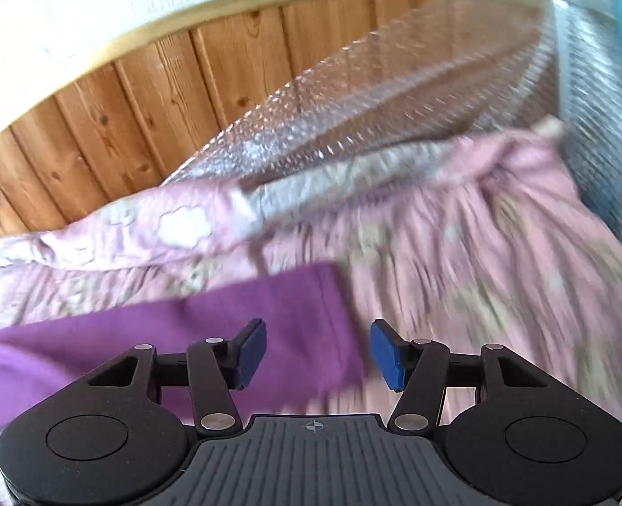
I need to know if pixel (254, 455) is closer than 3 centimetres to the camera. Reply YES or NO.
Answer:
NO.
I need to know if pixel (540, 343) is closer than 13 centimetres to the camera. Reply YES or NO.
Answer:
NO.
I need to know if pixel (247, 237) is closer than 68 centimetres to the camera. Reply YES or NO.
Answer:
YES.
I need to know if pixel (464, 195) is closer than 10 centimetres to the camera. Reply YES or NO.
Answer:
NO.
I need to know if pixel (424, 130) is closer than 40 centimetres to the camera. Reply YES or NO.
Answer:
YES.
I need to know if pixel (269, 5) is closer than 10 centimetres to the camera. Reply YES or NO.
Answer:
NO.
